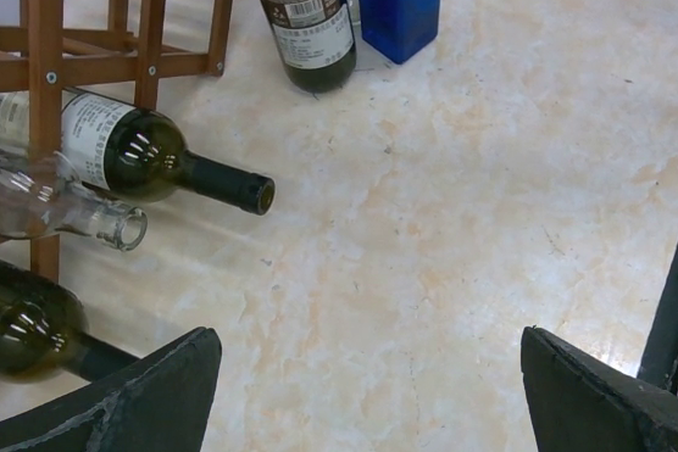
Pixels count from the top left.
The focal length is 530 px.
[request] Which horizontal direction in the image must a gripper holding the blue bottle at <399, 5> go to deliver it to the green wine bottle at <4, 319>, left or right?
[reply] left
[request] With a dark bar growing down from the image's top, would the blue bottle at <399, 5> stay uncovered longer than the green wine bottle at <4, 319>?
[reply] no
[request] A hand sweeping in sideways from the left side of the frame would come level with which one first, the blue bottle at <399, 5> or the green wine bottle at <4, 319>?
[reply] the green wine bottle
